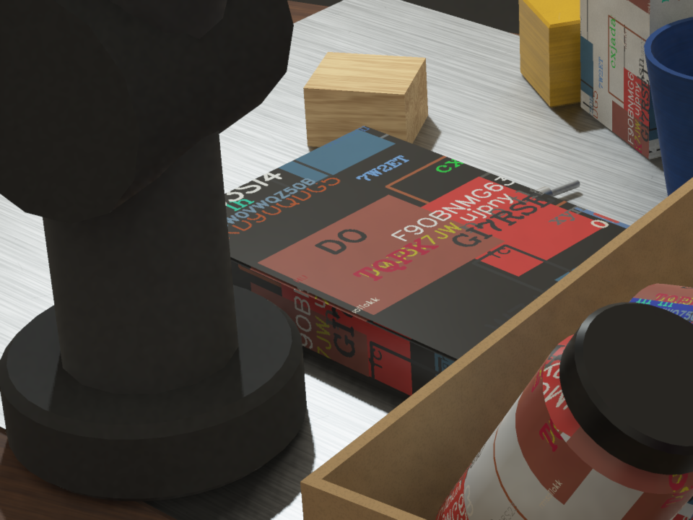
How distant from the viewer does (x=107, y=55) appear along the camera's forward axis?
792 mm

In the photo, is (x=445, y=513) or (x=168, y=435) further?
(x=168, y=435)

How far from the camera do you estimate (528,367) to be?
2.805 feet

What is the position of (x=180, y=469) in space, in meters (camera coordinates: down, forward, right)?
(0.080, 0.878, -0.063)

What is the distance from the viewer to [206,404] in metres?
0.88

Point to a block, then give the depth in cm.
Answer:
[365, 96], 113.0 cm

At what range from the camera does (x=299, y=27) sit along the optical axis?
1.29m

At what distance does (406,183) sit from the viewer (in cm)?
104.9

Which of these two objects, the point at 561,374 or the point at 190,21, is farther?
the point at 190,21

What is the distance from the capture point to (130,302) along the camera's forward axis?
0.87 metres

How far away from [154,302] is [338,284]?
0.12 metres

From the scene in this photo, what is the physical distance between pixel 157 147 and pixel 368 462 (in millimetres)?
136

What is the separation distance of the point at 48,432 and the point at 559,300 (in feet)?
0.66

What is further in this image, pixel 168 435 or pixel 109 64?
pixel 168 435

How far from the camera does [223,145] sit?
1159 mm

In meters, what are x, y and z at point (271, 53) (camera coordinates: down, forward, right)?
(-0.078, 0.867, -0.028)

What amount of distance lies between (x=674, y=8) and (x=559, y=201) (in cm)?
12.5

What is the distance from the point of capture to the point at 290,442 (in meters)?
0.92
